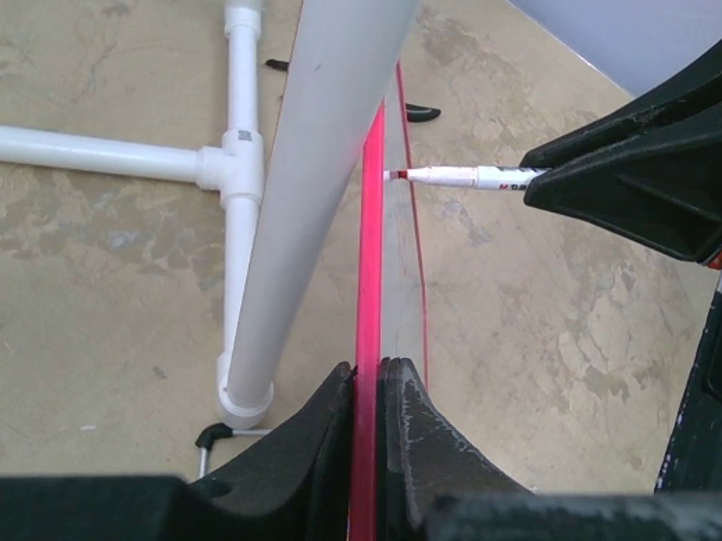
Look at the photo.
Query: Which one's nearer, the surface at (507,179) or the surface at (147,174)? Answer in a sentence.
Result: Between the surface at (507,179) and the surface at (147,174), the lens is nearest to the surface at (507,179).
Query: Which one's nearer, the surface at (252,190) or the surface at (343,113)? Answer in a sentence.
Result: Between the surface at (252,190) and the surface at (343,113), the lens is nearest to the surface at (343,113).
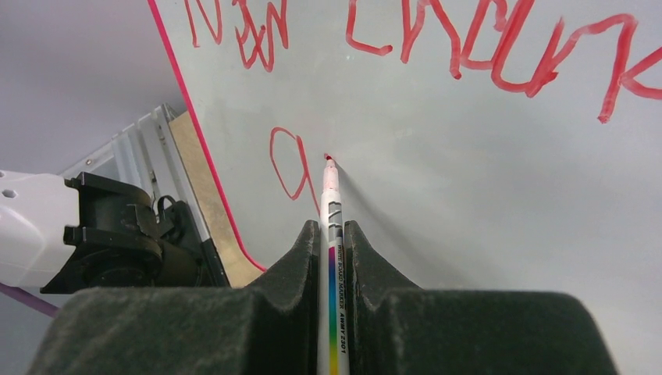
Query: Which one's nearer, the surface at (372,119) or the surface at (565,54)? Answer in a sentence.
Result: Between the surface at (372,119) and the surface at (565,54), the lens is nearest to the surface at (565,54).
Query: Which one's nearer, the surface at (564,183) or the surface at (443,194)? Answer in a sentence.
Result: Between the surface at (564,183) and the surface at (443,194), the lens is nearest to the surface at (564,183).
